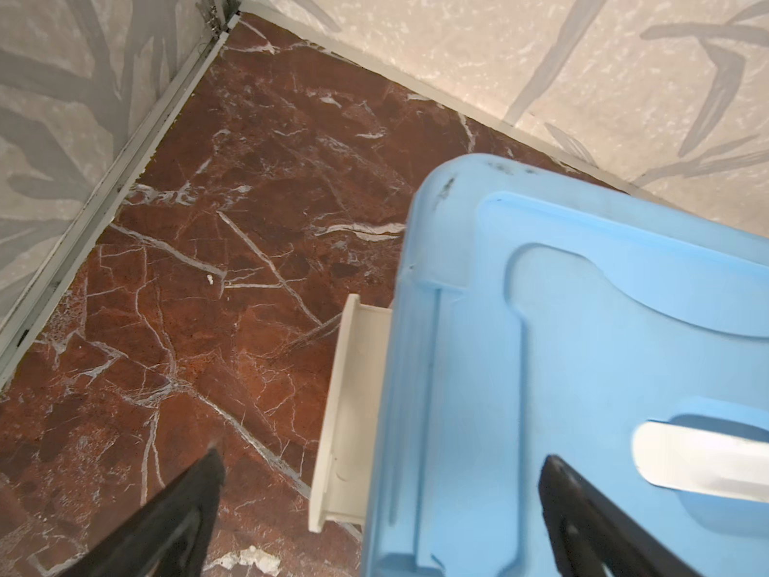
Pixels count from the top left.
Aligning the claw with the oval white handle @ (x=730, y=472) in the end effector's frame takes 6 in right and 2 in down.
